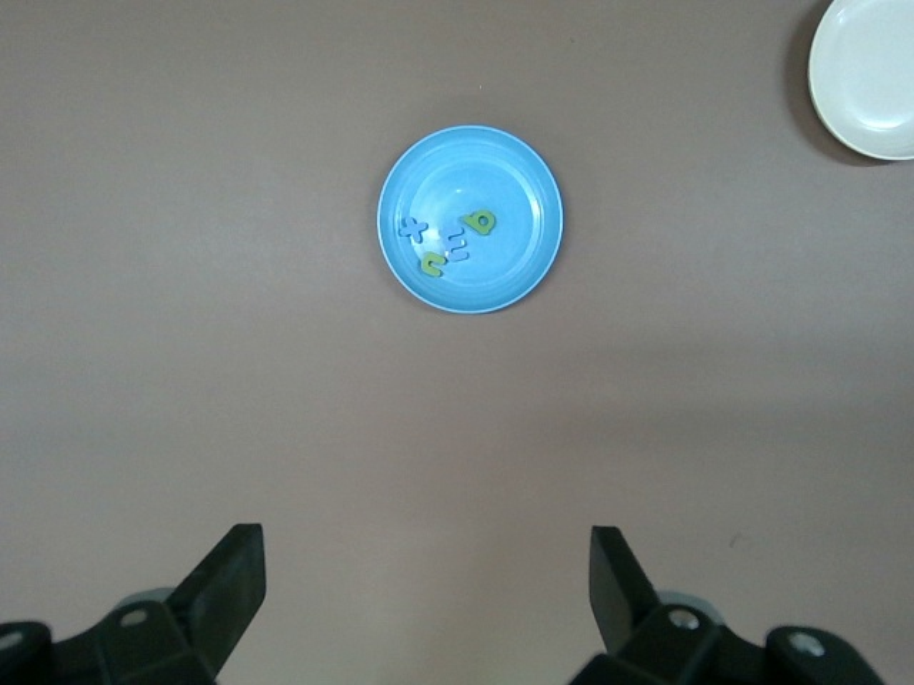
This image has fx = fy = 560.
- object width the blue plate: 199 mm
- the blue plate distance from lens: 610 mm
